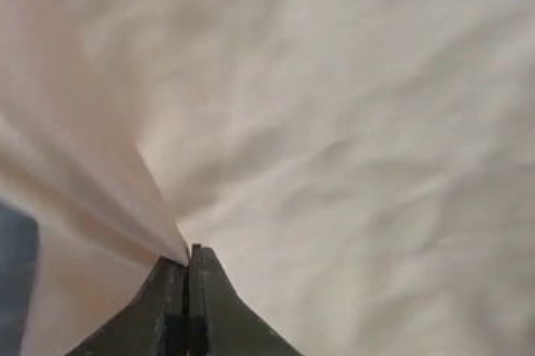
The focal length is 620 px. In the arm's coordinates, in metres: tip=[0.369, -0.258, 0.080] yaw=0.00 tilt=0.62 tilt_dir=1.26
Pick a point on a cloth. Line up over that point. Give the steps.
Cloth: pixel (367, 50)
Where the gripper would land: (148, 189)
Gap right in the image ~ 0.079 m
Gap up in the image ~ 0.044 m
Image right, in the arm's axes = (cos(yaw), sin(yaw)) = (cos(0.00), sin(0.00)) = (1.000, 0.000)
Image up, in the arm's axes = (-sin(yaw), cos(yaw)) = (0.000, 1.000)
Move = gap right * image right + gap up * image up = 0.079 * (1.000, 0.000) + 0.044 * (0.000, 1.000) = (0.079, 0.044) m
Goal = tip + move = (0.369, -0.258) + (0.079, 0.044) = (0.448, -0.214) m
Distance to move = sqrt(0.079**2 + 0.044**2) = 0.090 m
Already lined up (within 0.02 m)? 0.090 >= 0.02, so no
